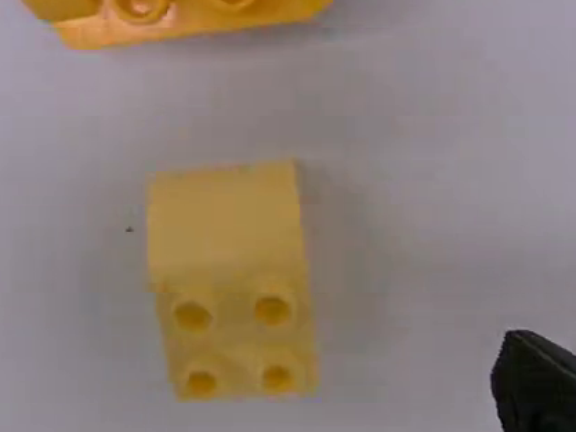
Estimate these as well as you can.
Q: depth from camera for the loose yellow block located at (229, 276)
Answer in cm. Leave out the unit.
A: 10.9
Q: What is the longest measurement of the loose yellow block located at (229, 276) (cm)? Leave out the unit.
A: 5.0
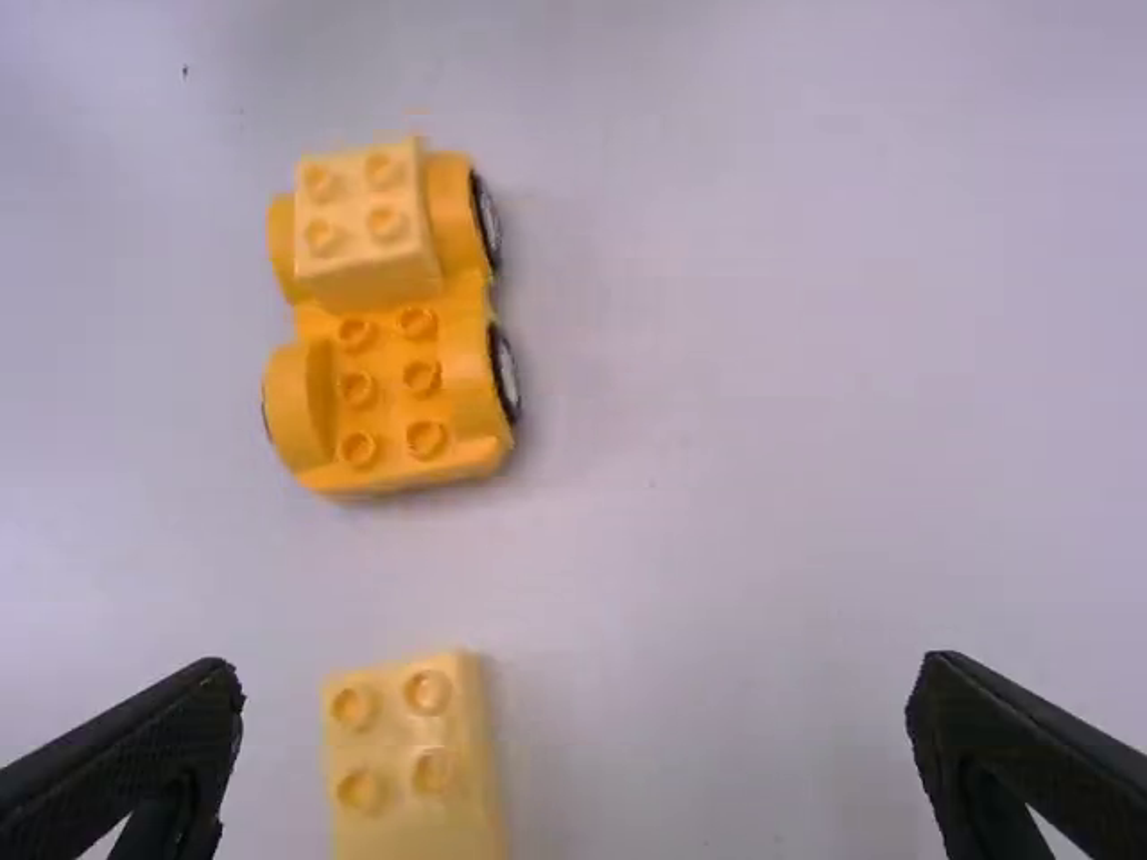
Q: depth from camera for the pale yellow block located at (364, 240)
Answer in cm. Leave out the unit.
A: 17.2
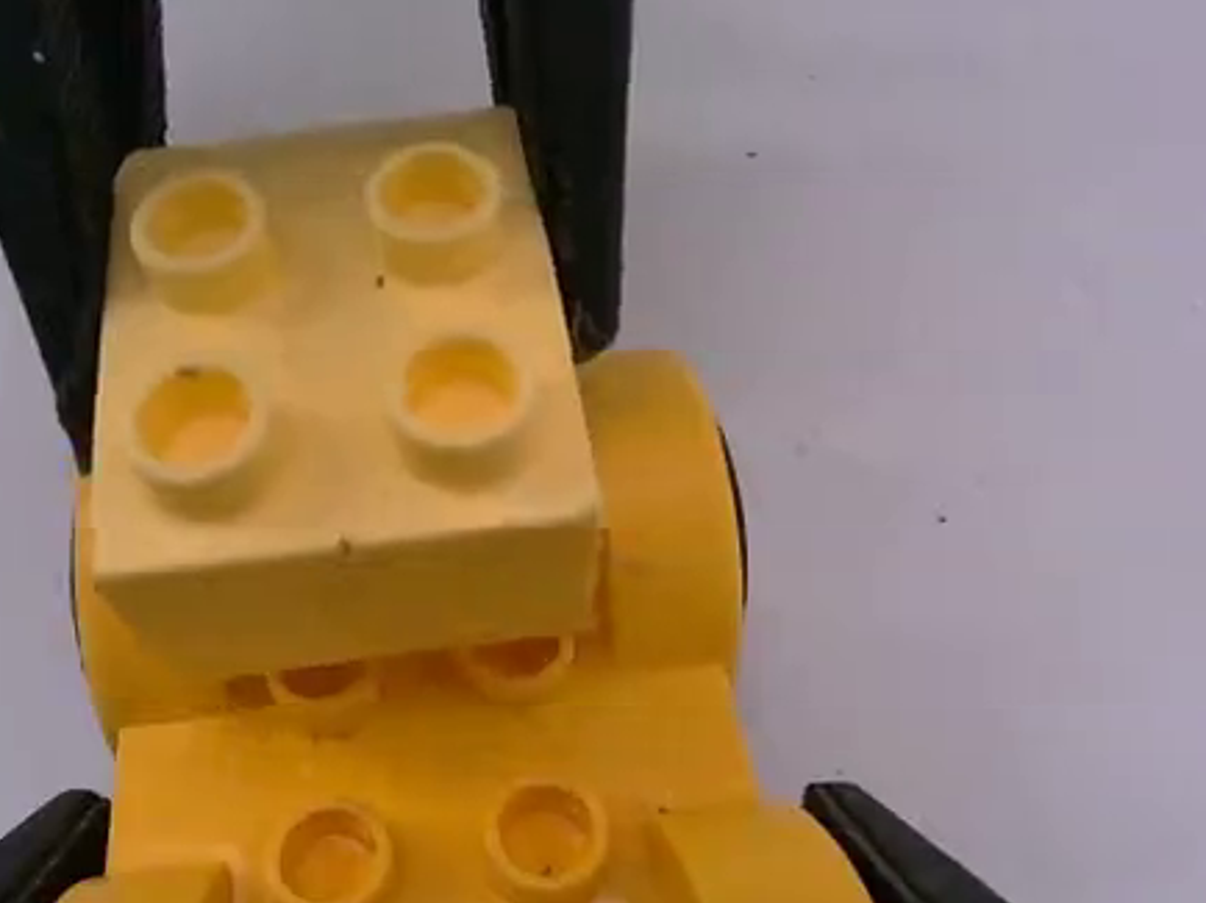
Q: depth from camera for the block located at (334, 368)
Answer in cm. Leave out the unit.
A: 7.6
